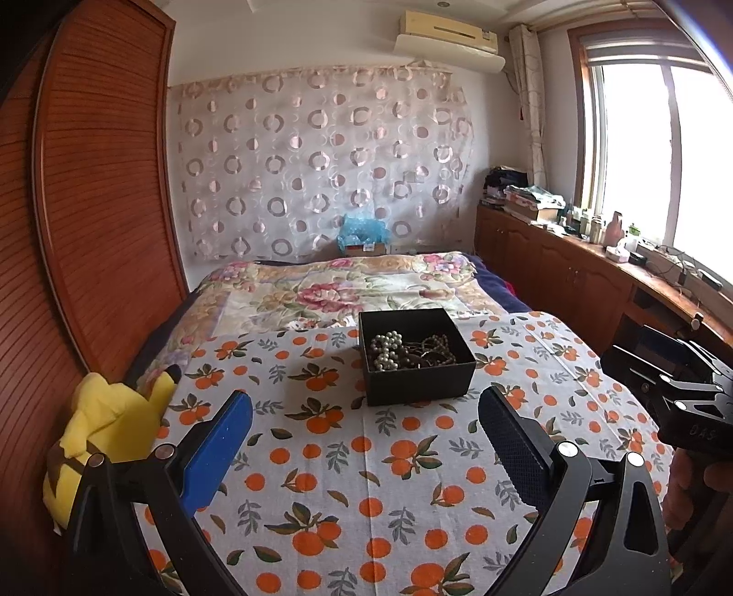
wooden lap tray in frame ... No
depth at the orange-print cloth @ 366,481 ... 237 mm
